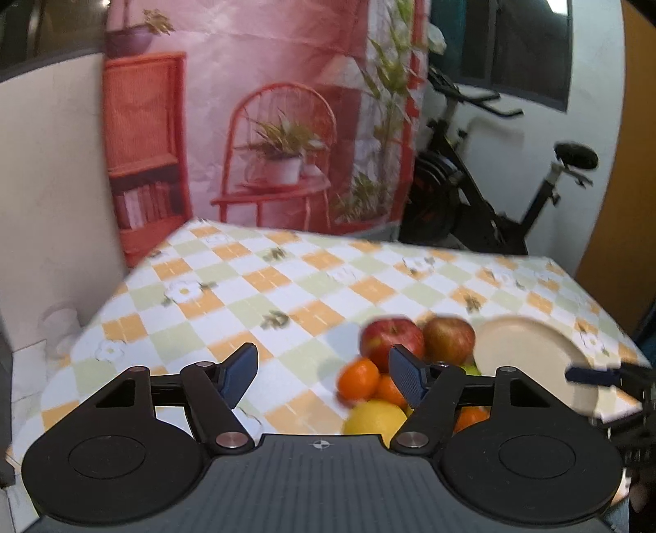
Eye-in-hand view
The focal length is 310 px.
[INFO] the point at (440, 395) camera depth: 7.9 cm
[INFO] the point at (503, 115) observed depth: 117.6 cm
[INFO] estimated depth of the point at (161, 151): 66.3 cm
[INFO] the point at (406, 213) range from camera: 157.9 cm
